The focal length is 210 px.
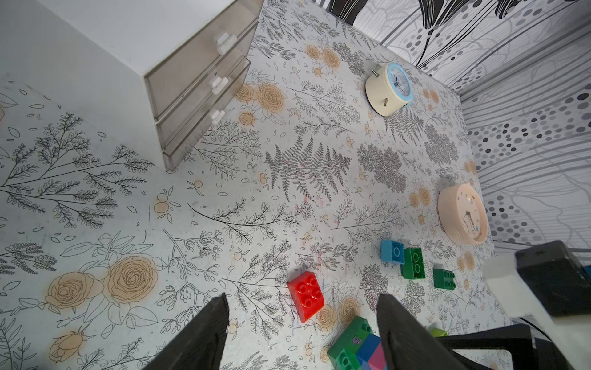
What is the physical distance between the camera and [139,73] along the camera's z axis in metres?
0.103

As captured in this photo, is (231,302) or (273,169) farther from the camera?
(273,169)

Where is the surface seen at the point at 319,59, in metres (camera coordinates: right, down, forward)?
(0.039, -0.222, 0.388)

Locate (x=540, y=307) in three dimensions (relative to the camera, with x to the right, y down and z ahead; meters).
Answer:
(0.149, 0.070, 0.128)

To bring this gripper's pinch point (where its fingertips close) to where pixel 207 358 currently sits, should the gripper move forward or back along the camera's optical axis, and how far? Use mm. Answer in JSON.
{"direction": "back", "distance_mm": 17}

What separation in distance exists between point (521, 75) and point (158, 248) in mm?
937

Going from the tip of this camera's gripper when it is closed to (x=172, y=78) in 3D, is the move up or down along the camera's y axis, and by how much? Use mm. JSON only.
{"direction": "up", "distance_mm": 112}

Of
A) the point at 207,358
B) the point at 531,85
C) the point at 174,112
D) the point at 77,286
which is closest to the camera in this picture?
the point at 207,358

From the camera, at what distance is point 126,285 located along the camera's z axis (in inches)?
7.50

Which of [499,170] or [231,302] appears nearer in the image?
[231,302]

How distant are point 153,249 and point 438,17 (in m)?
0.697

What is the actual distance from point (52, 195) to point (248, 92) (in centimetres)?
22.9

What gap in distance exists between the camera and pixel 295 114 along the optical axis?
330 mm

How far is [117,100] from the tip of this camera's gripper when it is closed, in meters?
0.164

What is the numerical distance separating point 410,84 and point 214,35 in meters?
0.411

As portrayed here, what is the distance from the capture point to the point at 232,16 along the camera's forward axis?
0.153 m

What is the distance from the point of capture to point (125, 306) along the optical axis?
0.613 feet

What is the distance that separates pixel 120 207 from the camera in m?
0.201

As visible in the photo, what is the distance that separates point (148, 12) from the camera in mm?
112

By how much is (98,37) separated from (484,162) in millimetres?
873

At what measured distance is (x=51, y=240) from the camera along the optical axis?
0.175 metres

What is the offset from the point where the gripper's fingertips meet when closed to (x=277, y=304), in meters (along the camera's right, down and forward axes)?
(-0.026, 0.082, 0.155)

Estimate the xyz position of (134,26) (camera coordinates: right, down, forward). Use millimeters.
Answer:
(-85, -77, 107)

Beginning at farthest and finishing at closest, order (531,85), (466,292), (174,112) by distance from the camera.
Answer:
(531,85) > (466,292) > (174,112)

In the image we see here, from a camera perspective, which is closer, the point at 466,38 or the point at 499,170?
the point at 466,38

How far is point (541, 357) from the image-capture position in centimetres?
15.9

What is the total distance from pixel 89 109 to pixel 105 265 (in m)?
0.127
